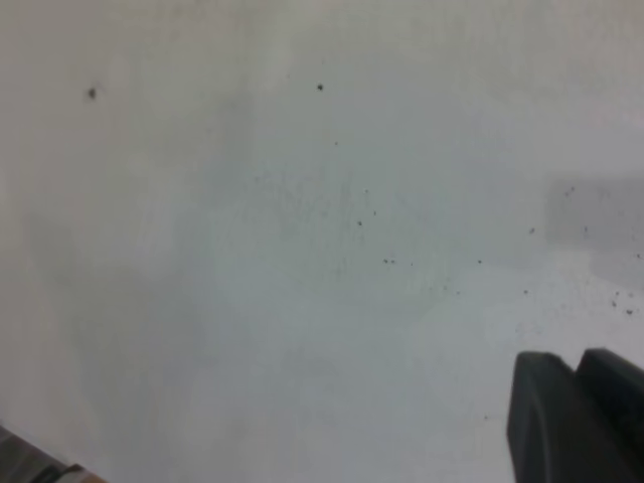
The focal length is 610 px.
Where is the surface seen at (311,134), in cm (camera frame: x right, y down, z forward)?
(-0.2, -3.9, 21.3)

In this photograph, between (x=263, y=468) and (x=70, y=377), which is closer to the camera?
(x=263, y=468)

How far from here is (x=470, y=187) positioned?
19.2cm

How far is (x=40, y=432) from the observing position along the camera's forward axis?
385mm

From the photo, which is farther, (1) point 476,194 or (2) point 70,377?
(2) point 70,377

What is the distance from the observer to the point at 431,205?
20.0 cm

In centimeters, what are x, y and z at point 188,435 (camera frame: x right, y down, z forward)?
(-6.4, 9.5, 31.0)

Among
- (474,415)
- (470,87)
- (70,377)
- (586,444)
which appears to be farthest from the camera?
(70,377)

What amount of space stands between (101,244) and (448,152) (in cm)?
17.7

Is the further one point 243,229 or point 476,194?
point 243,229

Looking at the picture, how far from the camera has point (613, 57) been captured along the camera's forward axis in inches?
6.32

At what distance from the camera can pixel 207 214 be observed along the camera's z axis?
0.824 feet

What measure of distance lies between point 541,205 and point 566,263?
0.062ft

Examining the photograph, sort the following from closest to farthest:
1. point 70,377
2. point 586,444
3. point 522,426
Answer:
point 586,444 → point 522,426 → point 70,377

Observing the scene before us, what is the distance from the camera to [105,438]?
35.0 centimetres

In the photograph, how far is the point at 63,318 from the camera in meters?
0.328

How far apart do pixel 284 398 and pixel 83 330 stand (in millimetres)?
125

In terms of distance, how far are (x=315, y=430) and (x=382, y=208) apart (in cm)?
10.9

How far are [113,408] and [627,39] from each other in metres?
0.296

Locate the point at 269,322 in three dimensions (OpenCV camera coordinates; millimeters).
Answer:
(-20, 32, 255)

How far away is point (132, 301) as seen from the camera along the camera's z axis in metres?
0.295

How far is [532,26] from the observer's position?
6.59 inches
